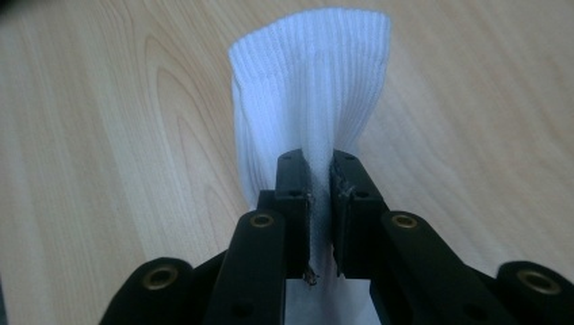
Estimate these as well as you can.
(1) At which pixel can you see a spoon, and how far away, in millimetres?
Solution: Can't see any spoon.
(2) am i right that the white ribbed sock is further from camera than pixel (98, 237)
Yes or no?
Solution: No.
